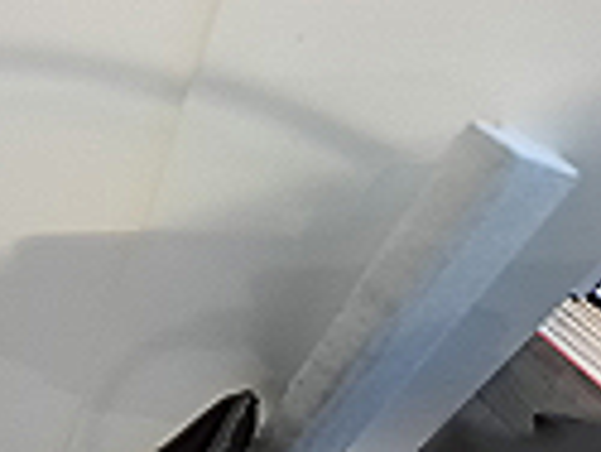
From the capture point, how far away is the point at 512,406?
1.783m

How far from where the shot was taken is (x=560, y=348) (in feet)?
7.704

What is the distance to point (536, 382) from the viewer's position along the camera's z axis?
1.996m

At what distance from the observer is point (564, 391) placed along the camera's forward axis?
201.6 cm

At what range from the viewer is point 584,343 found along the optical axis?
2.496 m
